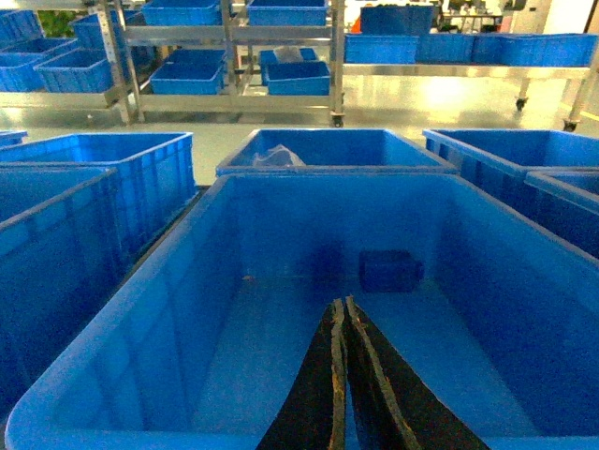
So is the point at column 363, row 157 further from the camera than 200 centimeters, would you say? (yes/no) -> no
Guess how far the point at column 250, row 371 is from the lens. -> 39.9 centimeters
Let me know the depth of the point at column 166, row 259. -> 27.8 centimeters
